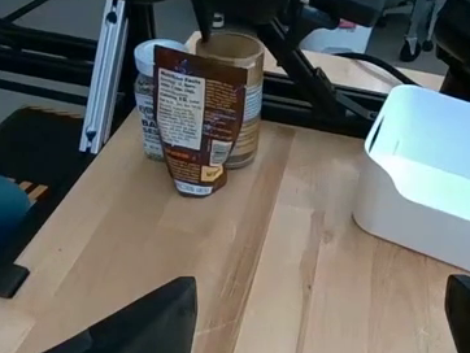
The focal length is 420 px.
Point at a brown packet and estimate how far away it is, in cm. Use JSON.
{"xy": [201, 85], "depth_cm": 33.2}
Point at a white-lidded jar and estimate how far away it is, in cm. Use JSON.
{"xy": [143, 52], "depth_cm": 34.2}
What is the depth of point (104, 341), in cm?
7.0
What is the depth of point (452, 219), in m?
0.33
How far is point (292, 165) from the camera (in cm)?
43.1
